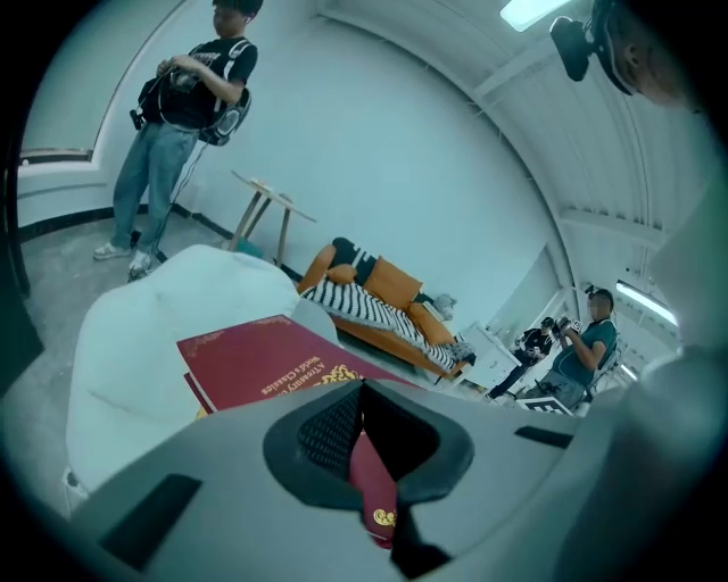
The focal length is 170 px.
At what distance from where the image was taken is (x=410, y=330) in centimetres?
139.3

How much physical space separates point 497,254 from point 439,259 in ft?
2.797

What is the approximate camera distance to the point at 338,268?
1.195 meters

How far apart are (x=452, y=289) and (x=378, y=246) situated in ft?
3.409

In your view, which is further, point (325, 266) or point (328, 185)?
point (328, 185)

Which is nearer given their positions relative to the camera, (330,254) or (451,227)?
(330,254)

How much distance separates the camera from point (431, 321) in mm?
1478

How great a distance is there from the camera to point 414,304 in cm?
163.7

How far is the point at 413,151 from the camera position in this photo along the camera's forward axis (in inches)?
52.36

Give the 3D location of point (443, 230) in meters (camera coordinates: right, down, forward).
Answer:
(0.844, -0.661, 1.647)

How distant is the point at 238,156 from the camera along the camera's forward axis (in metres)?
1.168

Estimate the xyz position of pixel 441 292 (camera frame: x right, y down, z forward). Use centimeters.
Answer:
(93.6, -0.3, 192.0)

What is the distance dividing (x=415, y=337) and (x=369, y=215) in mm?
1178

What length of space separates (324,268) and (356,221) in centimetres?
74.5

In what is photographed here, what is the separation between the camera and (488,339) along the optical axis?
184.6 cm

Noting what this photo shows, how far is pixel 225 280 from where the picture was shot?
15.38 inches

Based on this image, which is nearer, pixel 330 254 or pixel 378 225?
pixel 330 254
